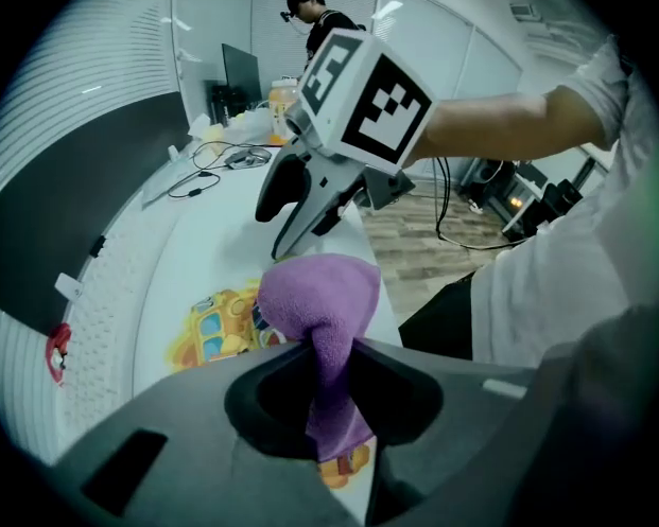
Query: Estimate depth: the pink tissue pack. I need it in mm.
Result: Pink tissue pack not visible.
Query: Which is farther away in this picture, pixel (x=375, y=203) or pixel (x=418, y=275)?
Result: pixel (x=418, y=275)
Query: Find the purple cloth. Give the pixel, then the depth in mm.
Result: (x=323, y=299), 94 millimetres
